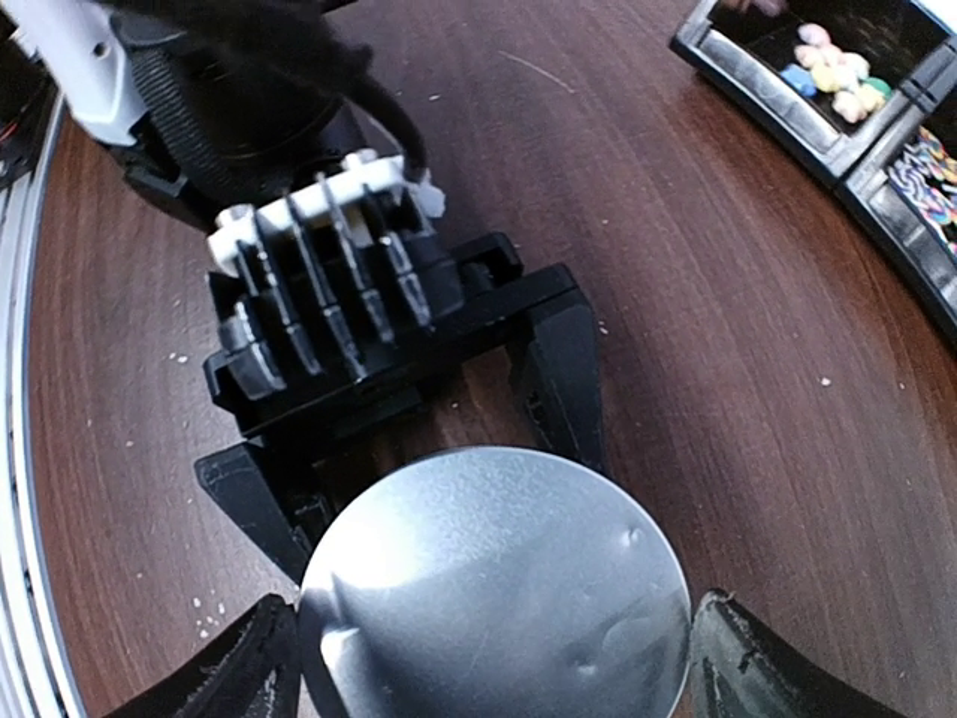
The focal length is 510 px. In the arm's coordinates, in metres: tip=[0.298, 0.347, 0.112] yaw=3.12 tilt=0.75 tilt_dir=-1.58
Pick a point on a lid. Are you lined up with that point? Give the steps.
Lid: at (494, 599)
Going straight down, the gripper lands at: (494, 627)
Gap right in the image ≈ 0.001 m
Gap up in the image ≈ 0.006 m
Image right, in the arm's axes = (cos(yaw), sin(yaw)) = (cos(3.12), sin(3.12)) = (-1.000, 0.022)
Image up, in the arm's axes = (-sin(yaw), cos(yaw)) = (-0.022, -1.000)
Move = gap right × image right + gap up × image up = 0.001 × (-1.000, 0.022) + 0.006 × (-0.022, -1.000) = (-0.001, -0.006) m
New position = tip + move = (0.298, 0.347) + (-0.001, -0.006) = (0.297, 0.341) m
Length of the move = √((-0.001)² + (-0.006)²) = 0.006 m
Lined up (within 0.02 m)? 0.006 < 0.02, so yes
